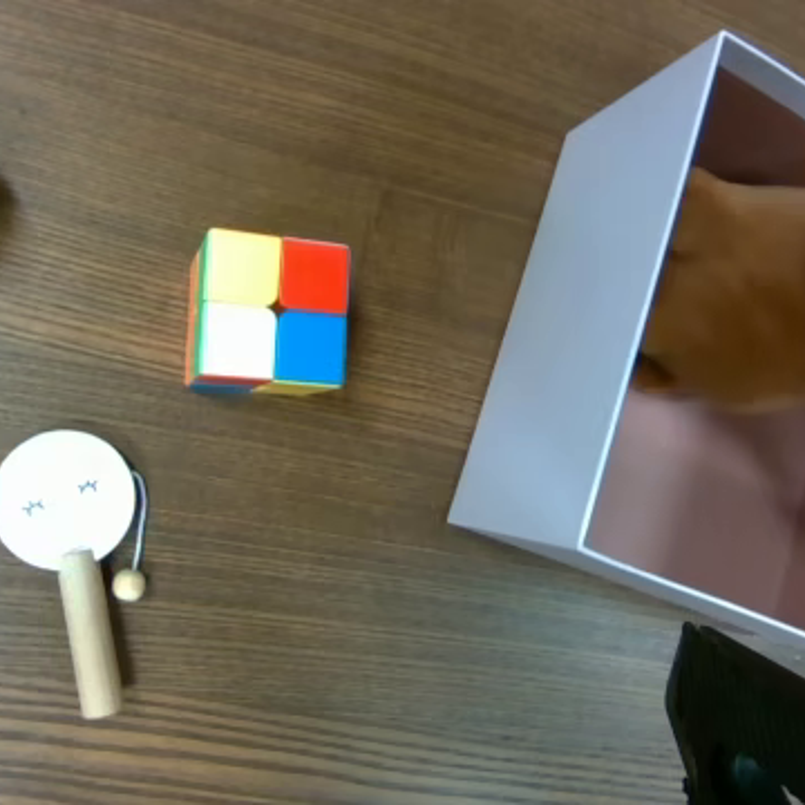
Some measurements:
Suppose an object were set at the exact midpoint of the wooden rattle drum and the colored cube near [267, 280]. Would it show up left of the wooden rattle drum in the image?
no
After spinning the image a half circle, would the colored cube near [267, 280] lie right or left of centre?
right
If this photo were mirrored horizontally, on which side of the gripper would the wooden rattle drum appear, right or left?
right
